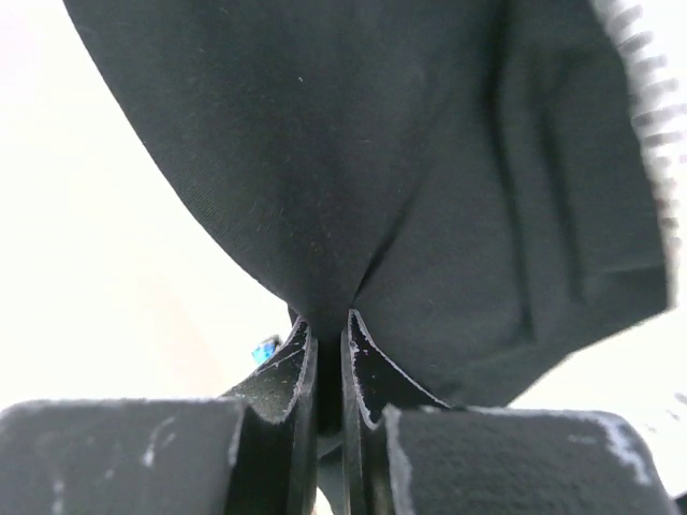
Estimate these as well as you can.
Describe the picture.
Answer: A gripper's dark fingers pinch a piece of black fabric above a bright, pale surface, with a small blue object partly visible behind.
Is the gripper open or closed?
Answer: It is nearly closed, pinching what it holds.
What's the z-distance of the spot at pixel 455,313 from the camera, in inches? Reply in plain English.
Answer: The depth is 8.1 inches.
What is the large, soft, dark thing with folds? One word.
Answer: Cloth
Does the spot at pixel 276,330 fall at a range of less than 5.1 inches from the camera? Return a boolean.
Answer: False
